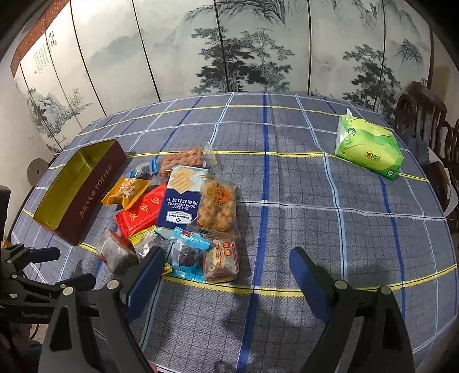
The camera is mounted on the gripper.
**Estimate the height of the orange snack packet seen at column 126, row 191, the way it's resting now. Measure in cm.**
In this pose, the height of the orange snack packet seen at column 126, row 191 is 3.2 cm.

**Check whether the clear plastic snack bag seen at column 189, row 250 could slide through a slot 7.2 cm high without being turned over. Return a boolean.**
true

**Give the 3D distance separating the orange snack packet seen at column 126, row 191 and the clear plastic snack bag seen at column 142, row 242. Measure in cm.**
Between the orange snack packet seen at column 126, row 191 and the clear plastic snack bag seen at column 142, row 242, the distance is 8.9 cm.

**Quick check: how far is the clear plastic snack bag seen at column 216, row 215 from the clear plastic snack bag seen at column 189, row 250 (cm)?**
A straight line from the clear plastic snack bag seen at column 216, row 215 to the clear plastic snack bag seen at column 189, row 250 would be 4.5 cm long.

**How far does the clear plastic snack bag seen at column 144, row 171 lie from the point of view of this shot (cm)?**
The clear plastic snack bag seen at column 144, row 171 appears at a camera distance of 27.7 cm.

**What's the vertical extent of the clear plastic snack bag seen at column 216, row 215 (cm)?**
In this pose, the height of the clear plastic snack bag seen at column 216, row 215 is 3.8 cm.

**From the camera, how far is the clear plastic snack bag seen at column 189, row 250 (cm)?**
The picture puts the clear plastic snack bag seen at column 189, row 250 at a depth of 16.7 cm.

